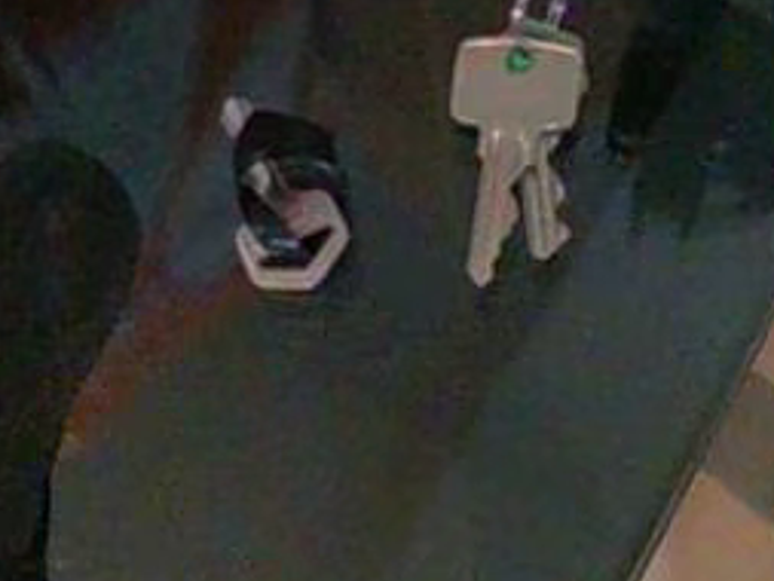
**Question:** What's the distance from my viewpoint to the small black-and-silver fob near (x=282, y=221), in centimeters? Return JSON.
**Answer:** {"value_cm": 25.5}

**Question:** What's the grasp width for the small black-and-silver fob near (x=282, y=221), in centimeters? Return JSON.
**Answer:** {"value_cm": 2.2}

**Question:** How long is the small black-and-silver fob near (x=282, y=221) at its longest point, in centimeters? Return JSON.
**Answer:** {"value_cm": 3.9}

